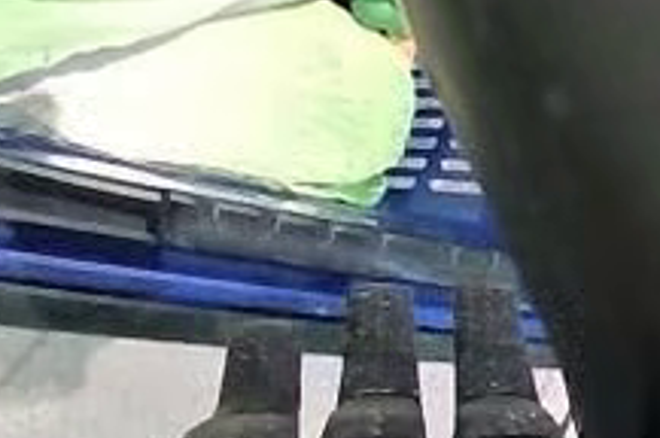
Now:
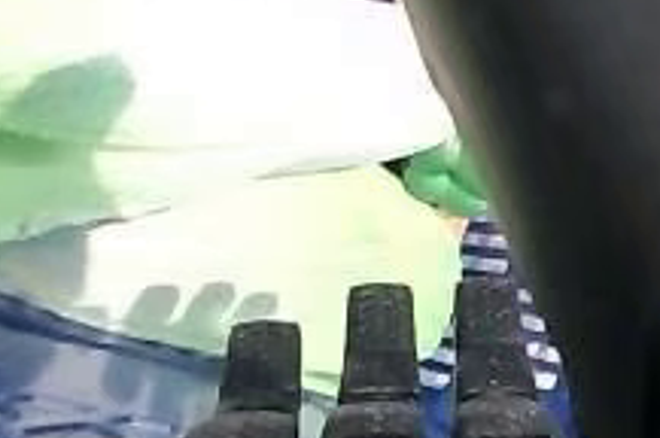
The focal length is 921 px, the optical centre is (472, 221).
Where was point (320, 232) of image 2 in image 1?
[282, 60]
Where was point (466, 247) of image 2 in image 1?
[415, 64]
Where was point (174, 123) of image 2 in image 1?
out of view
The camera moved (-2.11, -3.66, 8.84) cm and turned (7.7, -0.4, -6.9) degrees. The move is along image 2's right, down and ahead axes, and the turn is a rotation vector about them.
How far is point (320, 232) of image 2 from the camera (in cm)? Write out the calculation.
Same point in image 1: (282, 60)
Lens distortion: small
With the camera's turn undone = (282, 60) rotated by (-7.7, 0.4, 6.9) degrees = (305, 164)
Parallax in y = 164 - 232 = -68 px
Pixels from centre = 164 - 221 = -57 px
Depth = (focal length * move down - pixels from centre * move ahead) / parallax = (921 * (-3.66) - (-57) * 8.84) / (-68) = (-3370.86 - (-503.88)) / (-68) = -2866.98 / (-68) = 42.2 cm
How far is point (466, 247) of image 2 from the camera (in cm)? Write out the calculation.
Same point in image 1: (415, 64)
Lens distortion: small
With the camera's turn undone = (415, 64) rotated by (-7.7, 0.4, 6.9) degrees = (434, 184)
Parallax in y = 184 - 247 = -63 px
Pixels from centre = 184 - 221 = -37 px
Depth = (focal length * move down - pixels from centre * move ahead) / parallax = (921 * (-3.66) - (-37) * 8.84) / (-63) = (-3370.86 - (-327.08)) / (-63) = -3043.78 / (-63) = 48.3 cm
